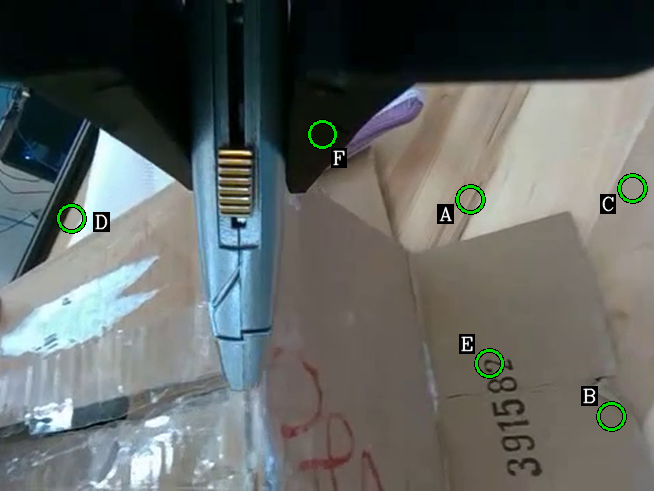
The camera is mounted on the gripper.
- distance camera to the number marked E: 208 mm
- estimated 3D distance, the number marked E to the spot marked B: 47 mm
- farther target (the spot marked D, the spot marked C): The spot marked D
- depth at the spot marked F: 73 mm
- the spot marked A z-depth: 237 mm
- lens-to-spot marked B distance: 180 mm
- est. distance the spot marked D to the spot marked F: 503 mm
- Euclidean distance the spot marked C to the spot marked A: 67 mm
